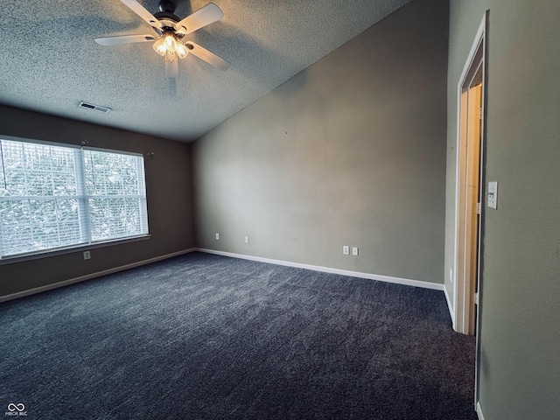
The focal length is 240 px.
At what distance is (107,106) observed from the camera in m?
3.36

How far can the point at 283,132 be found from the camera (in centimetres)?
396

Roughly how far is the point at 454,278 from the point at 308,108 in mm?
2842

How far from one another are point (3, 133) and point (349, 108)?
171 inches

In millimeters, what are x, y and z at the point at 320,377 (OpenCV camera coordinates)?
(274, 1127, 1640)

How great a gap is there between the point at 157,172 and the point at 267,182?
218cm

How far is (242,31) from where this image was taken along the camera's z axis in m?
2.65

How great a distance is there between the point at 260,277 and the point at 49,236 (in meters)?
2.94

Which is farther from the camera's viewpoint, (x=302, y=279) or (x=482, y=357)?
(x=302, y=279)

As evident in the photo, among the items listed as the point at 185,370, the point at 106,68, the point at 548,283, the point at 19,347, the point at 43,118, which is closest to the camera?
the point at 548,283

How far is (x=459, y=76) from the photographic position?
203 cm

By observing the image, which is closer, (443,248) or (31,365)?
(31,365)

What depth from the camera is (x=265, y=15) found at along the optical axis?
2.52 m

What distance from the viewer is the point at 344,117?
3.38 metres

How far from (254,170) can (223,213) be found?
114cm

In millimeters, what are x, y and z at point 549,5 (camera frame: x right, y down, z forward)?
(790, -598, 713)

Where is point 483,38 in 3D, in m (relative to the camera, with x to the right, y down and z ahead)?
(1.09, -0.92, 1.31)

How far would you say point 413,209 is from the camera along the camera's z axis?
3020 mm

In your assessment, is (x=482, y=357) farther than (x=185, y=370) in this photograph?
No

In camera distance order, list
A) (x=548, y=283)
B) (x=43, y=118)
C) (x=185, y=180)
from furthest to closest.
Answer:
(x=185, y=180)
(x=43, y=118)
(x=548, y=283)

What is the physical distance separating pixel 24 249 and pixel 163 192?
2089 mm

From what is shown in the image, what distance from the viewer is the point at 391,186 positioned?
123 inches

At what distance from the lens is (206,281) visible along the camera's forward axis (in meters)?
3.50
